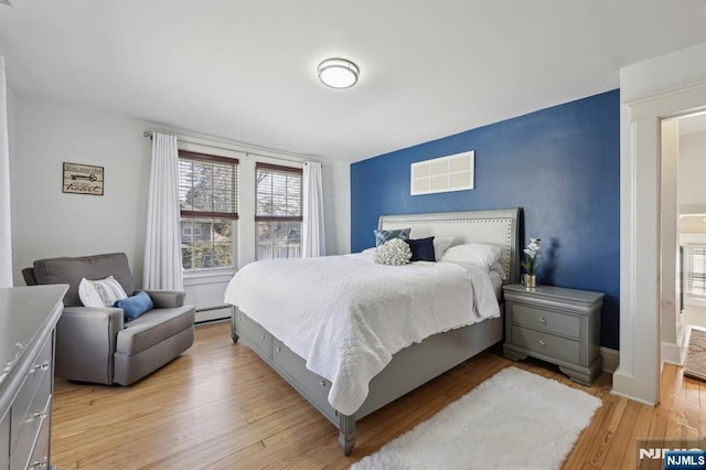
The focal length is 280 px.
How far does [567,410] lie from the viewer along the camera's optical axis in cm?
192

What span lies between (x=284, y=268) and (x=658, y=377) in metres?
2.96

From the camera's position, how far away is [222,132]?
12.1 ft

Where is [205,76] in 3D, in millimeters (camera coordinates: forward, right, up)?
(2330, -1224, 1315)

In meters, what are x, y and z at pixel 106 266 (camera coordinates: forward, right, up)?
(2.74, -2.41, -0.31)

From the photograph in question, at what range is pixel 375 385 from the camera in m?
1.73

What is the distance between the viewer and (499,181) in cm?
329

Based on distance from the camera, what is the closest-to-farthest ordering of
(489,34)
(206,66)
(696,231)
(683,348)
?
(489,34)
(206,66)
(683,348)
(696,231)

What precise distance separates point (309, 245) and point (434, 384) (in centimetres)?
300

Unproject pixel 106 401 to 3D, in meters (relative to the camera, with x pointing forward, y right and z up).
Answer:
(2.06, -1.81, -1.22)

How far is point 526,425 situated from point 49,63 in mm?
4328

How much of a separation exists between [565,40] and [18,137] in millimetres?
4744

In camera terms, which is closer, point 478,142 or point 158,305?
point 158,305

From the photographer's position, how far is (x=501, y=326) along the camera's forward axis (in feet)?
9.29

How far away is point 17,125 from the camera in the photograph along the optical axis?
2.71 meters

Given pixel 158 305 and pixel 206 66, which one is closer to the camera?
pixel 206 66

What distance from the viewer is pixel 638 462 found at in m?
1.51

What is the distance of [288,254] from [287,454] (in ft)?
11.1

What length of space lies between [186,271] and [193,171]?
53.2 inches

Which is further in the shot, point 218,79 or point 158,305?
point 158,305

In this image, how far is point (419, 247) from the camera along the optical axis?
10.0ft

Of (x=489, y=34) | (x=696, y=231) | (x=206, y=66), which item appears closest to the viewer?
(x=489, y=34)

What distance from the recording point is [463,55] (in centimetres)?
204
